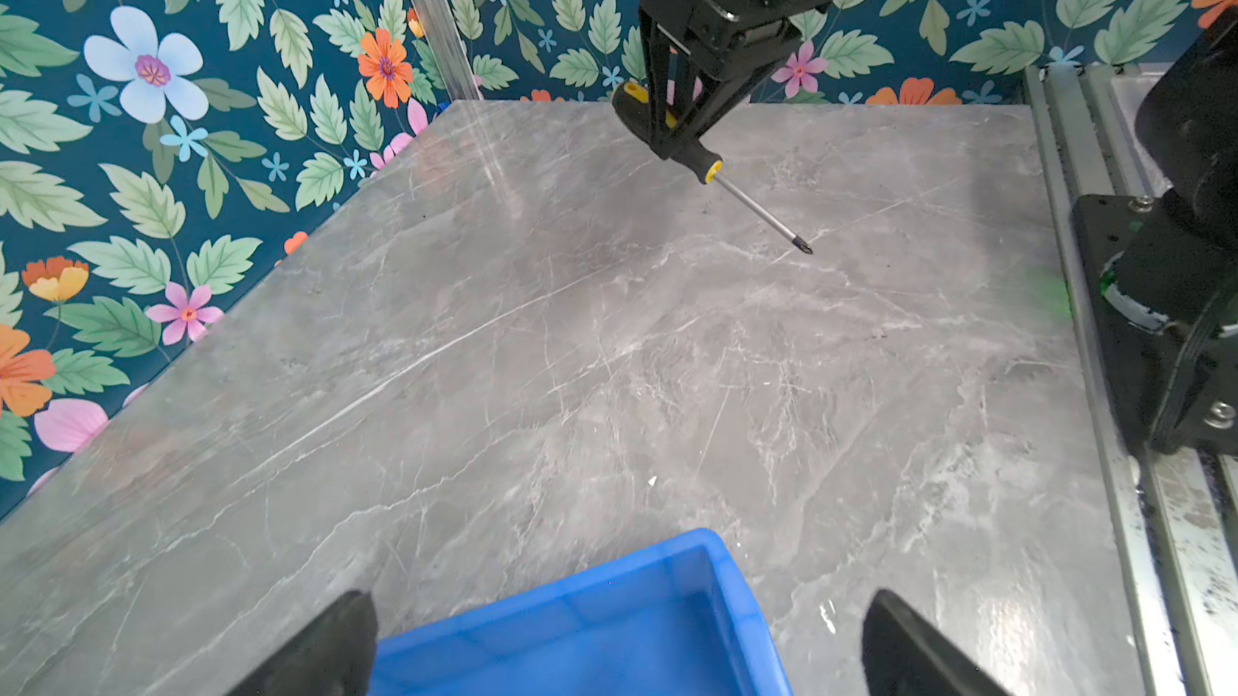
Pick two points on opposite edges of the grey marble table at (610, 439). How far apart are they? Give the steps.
Physical size ≈ 73.1 cm
Edge pixels: (98, 439), (1092, 439)
Apparent size = 1092 - 98 = 994 px
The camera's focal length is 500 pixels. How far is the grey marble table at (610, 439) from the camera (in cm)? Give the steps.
Distance from the camera = focal length * physical size / apparent size = 500 * 73.1 / 994 = 36.8 cm
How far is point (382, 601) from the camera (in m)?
0.291
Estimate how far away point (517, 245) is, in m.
0.495
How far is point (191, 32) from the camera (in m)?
0.470
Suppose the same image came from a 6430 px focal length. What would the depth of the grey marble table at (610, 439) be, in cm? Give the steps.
Distance from the camera = focal length * physical size / apparent size = 6430 * 73.1 / 994 = 472.9 cm
